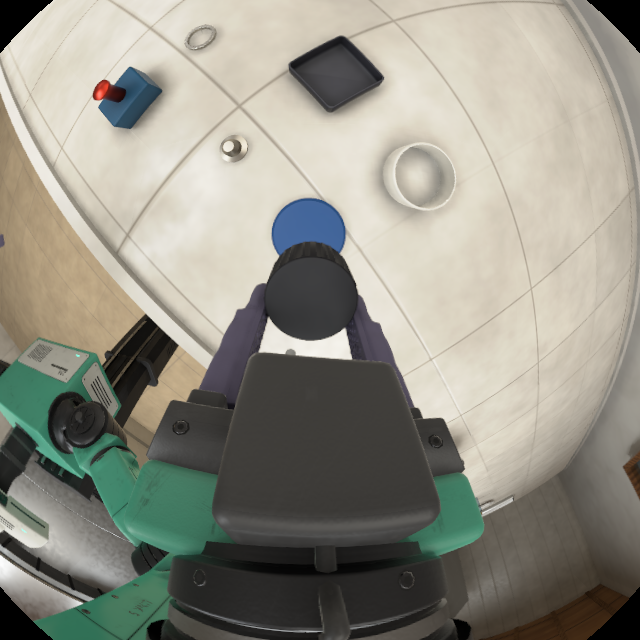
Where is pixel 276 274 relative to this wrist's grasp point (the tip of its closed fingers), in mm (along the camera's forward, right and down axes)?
(-45, -14, -9)

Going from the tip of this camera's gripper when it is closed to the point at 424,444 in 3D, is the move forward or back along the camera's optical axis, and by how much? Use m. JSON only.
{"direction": "back", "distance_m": 0.110}

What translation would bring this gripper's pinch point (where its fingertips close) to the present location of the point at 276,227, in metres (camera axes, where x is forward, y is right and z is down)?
(0.193, -0.058, -0.127)

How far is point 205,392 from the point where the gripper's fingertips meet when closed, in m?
0.106

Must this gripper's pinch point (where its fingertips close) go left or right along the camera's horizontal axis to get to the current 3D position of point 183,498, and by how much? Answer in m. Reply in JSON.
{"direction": "left", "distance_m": 0.020}

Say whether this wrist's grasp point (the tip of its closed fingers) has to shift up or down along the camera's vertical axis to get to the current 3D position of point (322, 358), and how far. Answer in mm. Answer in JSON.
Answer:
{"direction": "down", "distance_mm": 22}

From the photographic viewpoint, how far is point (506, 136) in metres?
0.272

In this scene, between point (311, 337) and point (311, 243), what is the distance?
0.179ft

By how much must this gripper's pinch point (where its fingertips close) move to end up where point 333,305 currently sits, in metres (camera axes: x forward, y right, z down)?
(-0.035, 0.015, 0.006)

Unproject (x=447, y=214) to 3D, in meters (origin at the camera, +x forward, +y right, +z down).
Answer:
(0.358, 0.213, -0.177)

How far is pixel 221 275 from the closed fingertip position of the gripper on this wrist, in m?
0.294

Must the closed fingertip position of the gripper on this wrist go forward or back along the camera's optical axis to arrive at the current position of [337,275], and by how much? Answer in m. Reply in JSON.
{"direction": "back", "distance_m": 0.043}

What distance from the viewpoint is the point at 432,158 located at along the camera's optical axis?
308mm

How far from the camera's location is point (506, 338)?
1.631ft

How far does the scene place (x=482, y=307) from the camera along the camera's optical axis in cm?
45.1

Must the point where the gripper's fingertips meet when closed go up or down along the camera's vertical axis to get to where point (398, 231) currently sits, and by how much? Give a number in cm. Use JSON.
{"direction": "up", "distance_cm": 12.9}

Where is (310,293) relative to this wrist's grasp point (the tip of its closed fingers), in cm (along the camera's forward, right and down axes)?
(-3.9, 0.3, 0.0)

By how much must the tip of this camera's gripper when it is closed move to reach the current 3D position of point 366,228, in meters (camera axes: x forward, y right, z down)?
(0.205, 0.081, -0.130)

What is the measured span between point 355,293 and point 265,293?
4.7 centimetres

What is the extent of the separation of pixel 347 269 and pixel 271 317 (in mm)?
48
